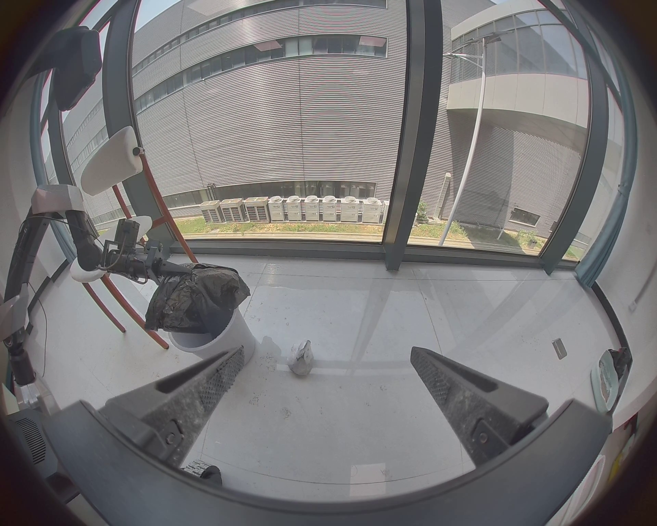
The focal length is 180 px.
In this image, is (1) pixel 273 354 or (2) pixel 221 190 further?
(2) pixel 221 190

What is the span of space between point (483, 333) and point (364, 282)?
60.7cm

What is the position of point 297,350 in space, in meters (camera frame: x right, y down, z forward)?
(-0.093, 0.272, 0.522)

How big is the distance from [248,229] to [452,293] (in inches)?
45.25

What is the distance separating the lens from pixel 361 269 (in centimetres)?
89.9

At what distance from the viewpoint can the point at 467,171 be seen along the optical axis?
65.5 centimetres

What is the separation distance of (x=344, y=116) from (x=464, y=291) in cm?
99.1

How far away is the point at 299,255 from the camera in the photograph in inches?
37.89

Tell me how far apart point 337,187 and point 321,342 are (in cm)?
67.1

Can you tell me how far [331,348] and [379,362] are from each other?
0.176 meters

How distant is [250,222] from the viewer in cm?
94.0

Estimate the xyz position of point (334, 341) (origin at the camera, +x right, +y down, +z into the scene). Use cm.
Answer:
(2.7, 28.3, 61.4)

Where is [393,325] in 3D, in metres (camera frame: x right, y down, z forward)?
(0.264, 0.244, 0.659)

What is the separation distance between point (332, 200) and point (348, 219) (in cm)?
13.0

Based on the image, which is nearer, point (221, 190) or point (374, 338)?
point (374, 338)

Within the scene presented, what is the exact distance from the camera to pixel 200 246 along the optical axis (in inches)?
38.57

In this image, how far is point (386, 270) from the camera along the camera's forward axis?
89.1 cm

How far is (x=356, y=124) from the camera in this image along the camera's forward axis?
23.97 inches

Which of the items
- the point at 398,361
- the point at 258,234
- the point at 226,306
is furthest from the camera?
the point at 258,234

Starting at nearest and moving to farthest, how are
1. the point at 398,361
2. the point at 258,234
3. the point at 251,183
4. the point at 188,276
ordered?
the point at 188,276, the point at 398,361, the point at 251,183, the point at 258,234

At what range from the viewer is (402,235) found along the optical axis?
0.754 meters

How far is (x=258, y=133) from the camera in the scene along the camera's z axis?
2.105 feet
